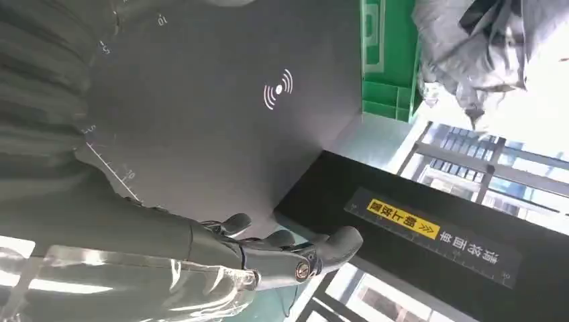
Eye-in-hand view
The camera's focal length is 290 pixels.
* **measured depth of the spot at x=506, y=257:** 293 mm.
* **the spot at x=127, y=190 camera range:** 243 mm.
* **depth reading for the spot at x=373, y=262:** 326 mm.
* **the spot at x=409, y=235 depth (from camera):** 334 mm.
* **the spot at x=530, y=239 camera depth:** 299 mm.
